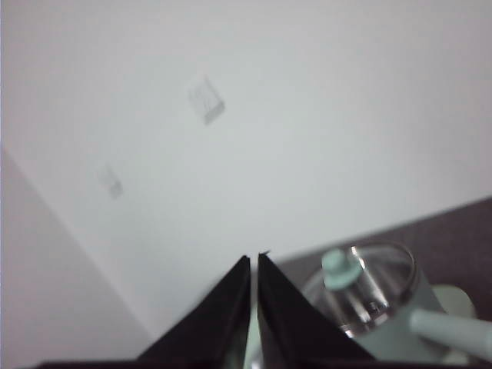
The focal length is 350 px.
Measure the sideways offset of the lid @ (x=368, y=280) from the jaws. Use cm. Answer: Right by 14.3 cm
How far does the hand need to go straight ahead to be even with the knob @ (x=338, y=266) in cm? Answer: 23.0 cm
In the gripper's frame, where vertically is the lid @ (x=368, y=280) compared with the gripper's line of pointing in cm? Answer: Down by 19.5 cm
